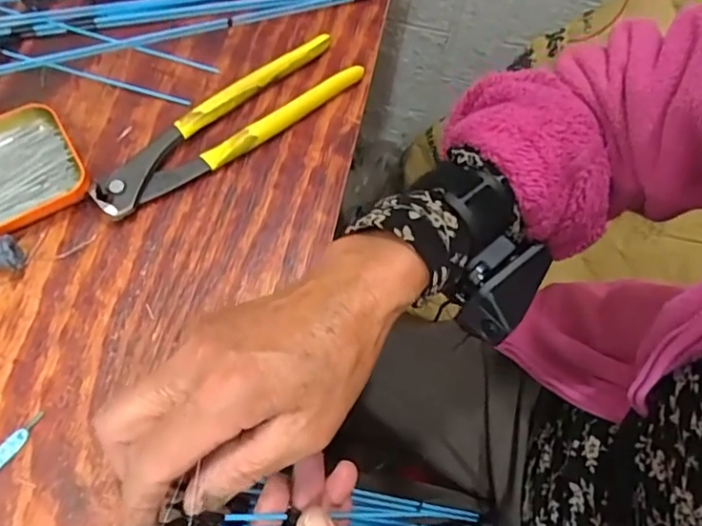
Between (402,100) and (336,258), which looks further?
(402,100)

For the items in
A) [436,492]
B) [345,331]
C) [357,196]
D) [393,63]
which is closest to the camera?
[345,331]

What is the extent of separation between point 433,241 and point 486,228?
1.47 inches

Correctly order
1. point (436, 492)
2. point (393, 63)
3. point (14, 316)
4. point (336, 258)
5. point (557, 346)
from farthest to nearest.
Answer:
point (393, 63) > point (436, 492) > point (557, 346) > point (14, 316) > point (336, 258)

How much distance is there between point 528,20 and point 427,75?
21.2 cm

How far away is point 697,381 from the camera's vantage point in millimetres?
290

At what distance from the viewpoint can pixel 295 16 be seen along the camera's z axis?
45.9cm

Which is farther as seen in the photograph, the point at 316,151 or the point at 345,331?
the point at 316,151

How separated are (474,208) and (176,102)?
0.773 ft

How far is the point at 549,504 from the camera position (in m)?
0.427

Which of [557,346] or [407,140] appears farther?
[407,140]

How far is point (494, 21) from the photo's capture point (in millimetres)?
925

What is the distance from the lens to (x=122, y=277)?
1.195 ft

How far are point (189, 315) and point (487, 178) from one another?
7.57 inches

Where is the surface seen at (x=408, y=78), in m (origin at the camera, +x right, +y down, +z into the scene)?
(0.107, -0.343, 1.093)

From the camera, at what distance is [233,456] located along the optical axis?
0.844 ft

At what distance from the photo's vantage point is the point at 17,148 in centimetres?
39.1

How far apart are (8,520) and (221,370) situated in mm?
167

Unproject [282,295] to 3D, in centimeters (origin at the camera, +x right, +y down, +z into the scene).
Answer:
(-3.3, 1.6, 28.3)

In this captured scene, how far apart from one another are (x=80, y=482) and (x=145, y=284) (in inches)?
4.58

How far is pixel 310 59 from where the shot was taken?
43.5 centimetres

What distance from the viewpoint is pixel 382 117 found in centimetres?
120.3

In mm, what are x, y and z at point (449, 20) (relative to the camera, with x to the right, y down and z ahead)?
(158, -388, 942)
